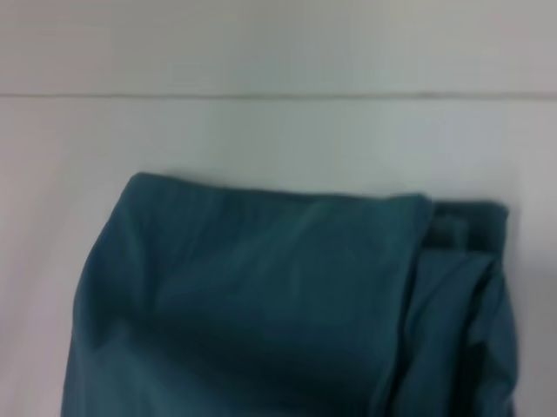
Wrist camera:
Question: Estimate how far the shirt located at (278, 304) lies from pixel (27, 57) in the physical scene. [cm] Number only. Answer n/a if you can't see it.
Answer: 42.2

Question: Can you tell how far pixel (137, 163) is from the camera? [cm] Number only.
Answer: 44.1

